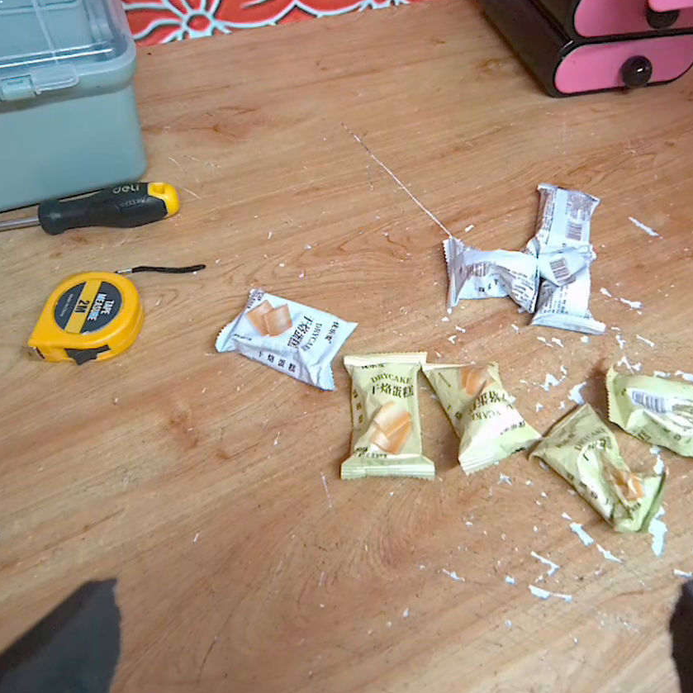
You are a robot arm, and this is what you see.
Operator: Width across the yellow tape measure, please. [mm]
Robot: ~62 mm
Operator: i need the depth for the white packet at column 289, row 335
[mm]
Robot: ~365 mm
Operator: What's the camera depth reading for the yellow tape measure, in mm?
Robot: ~354 mm
